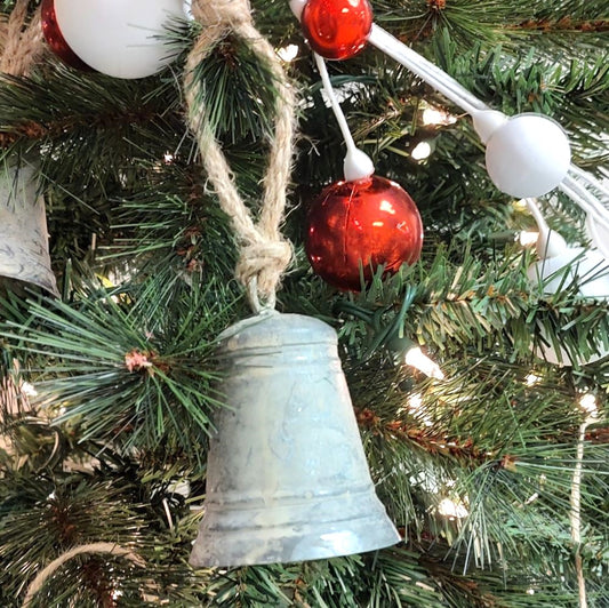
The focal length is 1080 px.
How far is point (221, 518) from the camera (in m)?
0.317
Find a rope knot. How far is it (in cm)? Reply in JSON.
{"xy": [263, 264], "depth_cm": 32.3}
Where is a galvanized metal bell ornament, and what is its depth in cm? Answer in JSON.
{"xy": [286, 453], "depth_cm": 31.4}
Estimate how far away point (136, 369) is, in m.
0.311
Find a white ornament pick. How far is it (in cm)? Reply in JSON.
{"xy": [528, 156], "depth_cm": 35.2}
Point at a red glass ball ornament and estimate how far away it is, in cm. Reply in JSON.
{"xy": [362, 231], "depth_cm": 36.5}
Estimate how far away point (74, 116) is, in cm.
39.6
